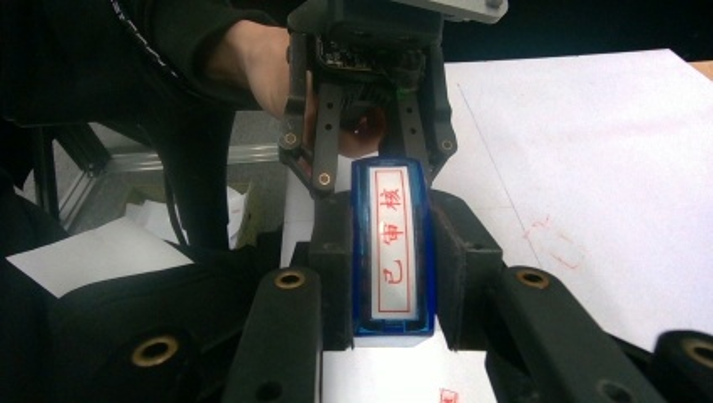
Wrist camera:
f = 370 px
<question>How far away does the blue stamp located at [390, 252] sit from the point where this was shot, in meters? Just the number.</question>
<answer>0.087</answer>
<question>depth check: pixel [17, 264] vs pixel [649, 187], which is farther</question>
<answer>pixel [649, 187]</answer>
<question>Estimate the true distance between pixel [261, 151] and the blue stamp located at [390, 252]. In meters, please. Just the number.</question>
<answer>1.359</answer>
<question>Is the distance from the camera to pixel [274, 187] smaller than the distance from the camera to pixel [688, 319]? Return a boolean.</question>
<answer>False</answer>
